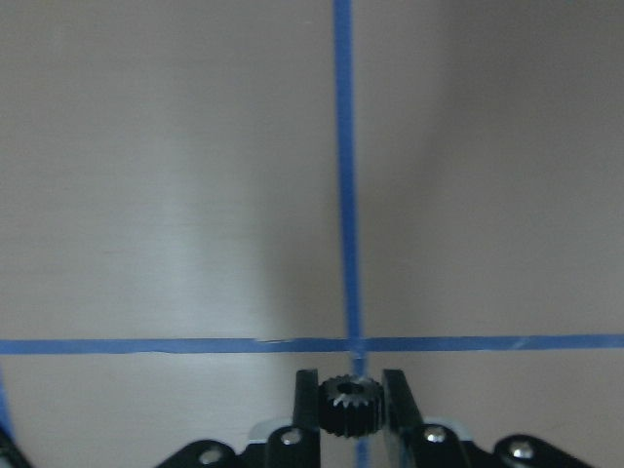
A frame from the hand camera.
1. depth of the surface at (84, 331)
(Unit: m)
about 0.292 m
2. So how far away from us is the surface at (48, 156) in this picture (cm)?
about 26.8 cm
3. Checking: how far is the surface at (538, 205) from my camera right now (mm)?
about 273 mm
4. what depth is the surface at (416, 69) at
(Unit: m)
about 0.256 m
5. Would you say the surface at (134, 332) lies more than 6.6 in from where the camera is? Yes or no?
yes
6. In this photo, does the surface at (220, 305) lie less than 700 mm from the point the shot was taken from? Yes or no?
yes
